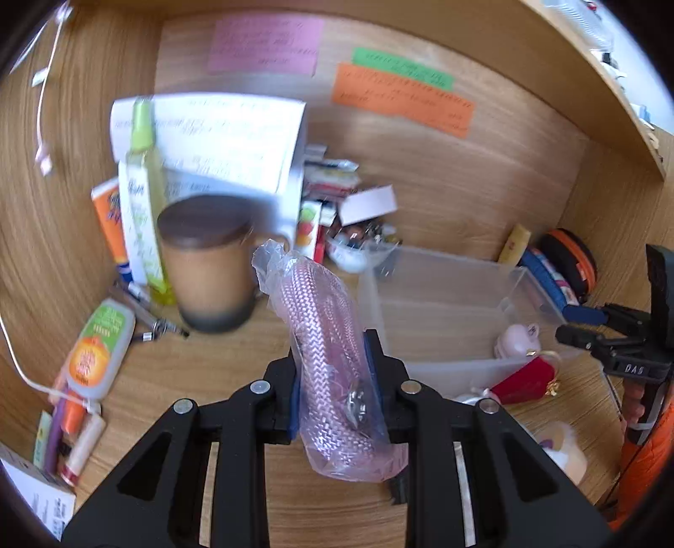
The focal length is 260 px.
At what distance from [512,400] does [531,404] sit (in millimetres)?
65

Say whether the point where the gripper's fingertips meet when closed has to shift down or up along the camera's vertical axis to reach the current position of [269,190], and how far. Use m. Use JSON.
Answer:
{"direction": "up", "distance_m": 0.096}

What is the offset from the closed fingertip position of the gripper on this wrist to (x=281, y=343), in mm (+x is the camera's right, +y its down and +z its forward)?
(-55, 36, 119)

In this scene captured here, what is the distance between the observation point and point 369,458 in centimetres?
7.4

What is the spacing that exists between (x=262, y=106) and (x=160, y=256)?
0.561 ft

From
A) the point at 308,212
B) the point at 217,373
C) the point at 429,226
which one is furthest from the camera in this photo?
the point at 429,226

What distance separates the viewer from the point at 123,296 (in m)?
0.23

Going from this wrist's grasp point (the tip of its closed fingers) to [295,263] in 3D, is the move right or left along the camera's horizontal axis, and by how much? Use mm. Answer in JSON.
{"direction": "left", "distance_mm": 19}

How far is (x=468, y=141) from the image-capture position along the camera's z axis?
1.083 ft

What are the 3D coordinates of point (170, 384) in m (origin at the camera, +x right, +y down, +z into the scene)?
(-0.151, 0.101, 0.183)

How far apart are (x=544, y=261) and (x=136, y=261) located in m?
0.65

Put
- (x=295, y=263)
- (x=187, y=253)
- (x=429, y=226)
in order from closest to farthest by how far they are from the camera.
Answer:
(x=295, y=263) < (x=187, y=253) < (x=429, y=226)

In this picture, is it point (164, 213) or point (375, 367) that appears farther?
point (164, 213)

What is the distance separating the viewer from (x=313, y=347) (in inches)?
3.51

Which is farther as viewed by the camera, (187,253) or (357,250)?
(357,250)

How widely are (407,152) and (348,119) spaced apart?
0.10 metres

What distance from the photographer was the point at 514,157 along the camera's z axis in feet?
1.12

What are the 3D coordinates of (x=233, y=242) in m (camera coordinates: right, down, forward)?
(-0.081, -0.024, 0.190)

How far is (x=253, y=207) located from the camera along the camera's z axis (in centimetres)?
24.4

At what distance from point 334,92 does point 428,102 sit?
13.2 centimetres

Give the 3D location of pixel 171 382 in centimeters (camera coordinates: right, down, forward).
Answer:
(-15.0, 9.9, 18.5)

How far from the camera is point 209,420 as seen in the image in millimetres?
65

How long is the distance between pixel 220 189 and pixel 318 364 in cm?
21.6

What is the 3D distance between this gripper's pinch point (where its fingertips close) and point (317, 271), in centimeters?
3.9

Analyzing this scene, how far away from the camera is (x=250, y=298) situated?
0.25 m

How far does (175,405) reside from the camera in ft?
0.21
